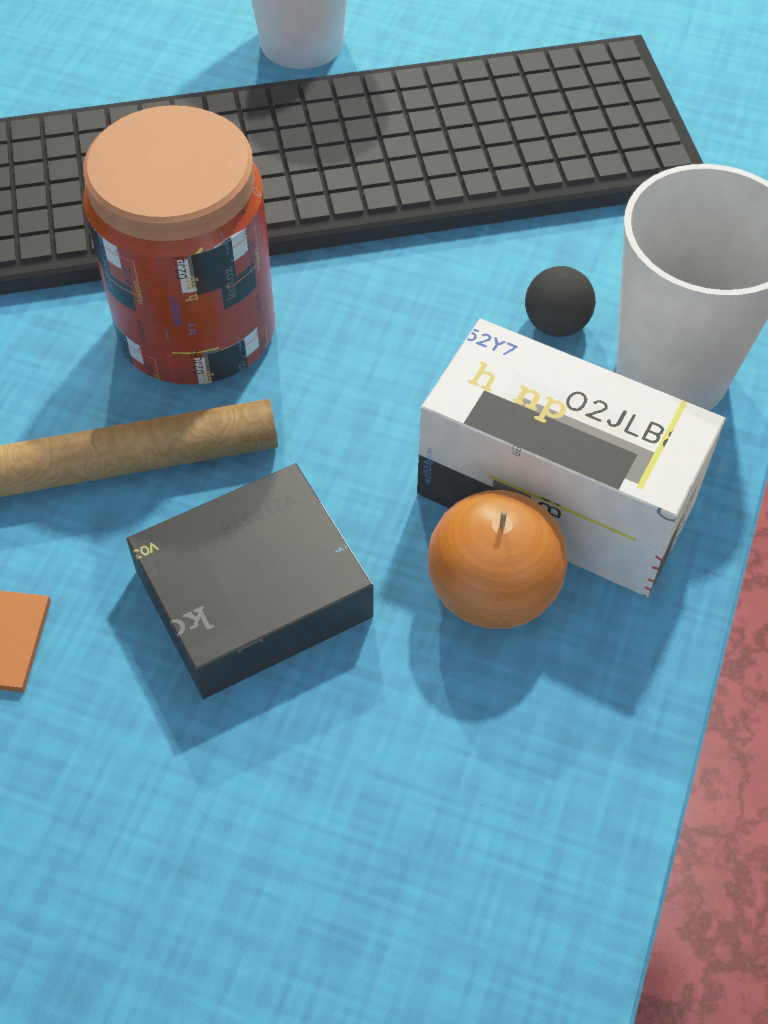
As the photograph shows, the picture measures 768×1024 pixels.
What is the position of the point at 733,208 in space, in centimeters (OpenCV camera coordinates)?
(16.7, -14.5, 63.3)

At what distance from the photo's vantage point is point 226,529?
1.967ft

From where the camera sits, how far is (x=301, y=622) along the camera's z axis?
0.577m

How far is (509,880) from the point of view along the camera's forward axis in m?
0.544

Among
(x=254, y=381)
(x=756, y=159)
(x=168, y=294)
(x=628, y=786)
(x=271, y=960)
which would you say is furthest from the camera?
(x=756, y=159)

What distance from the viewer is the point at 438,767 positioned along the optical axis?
1.872 feet

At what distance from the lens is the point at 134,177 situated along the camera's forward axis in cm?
59.9

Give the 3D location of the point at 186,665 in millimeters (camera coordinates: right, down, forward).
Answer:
(-88, 69, 590)

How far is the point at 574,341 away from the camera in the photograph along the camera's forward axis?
70.1 cm

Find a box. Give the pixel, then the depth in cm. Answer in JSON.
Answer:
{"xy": [568, 449], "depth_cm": 57.6}

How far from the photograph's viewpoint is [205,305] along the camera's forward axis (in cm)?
63.0

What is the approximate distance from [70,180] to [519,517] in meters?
0.347

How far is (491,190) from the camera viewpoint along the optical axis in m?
0.738

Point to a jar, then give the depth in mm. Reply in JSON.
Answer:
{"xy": [181, 243], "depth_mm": 598}

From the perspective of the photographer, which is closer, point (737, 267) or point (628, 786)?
point (628, 786)

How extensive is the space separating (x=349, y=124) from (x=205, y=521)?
28.9 centimetres

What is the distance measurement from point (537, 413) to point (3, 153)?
1.204 feet

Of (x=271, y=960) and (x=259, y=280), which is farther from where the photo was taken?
(x=259, y=280)

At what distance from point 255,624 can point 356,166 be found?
0.307 meters
